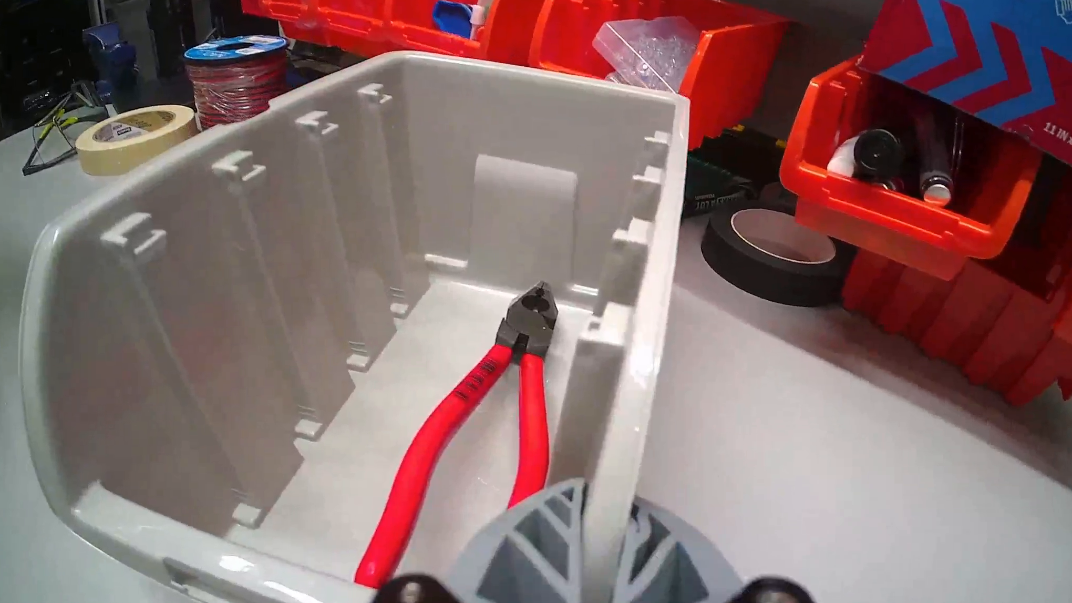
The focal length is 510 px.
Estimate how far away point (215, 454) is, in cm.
16.0
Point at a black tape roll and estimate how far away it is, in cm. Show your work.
Pixel: (756, 246)
Edges: (706, 226), (843, 279)
Size in pixels = √((843 - 706)² + (279 - 226)²) = 147 px
True size ≈ 10.0 cm
Depth = focal length · true size / size in pixels = 510 · 10.0 / 147 = 34.7 cm
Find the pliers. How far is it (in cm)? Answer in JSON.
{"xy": [527, 326], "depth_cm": 25.0}
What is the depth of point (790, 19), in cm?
32.3
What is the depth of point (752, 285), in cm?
34.2
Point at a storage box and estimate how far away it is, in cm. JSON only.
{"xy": [247, 323], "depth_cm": 16.6}
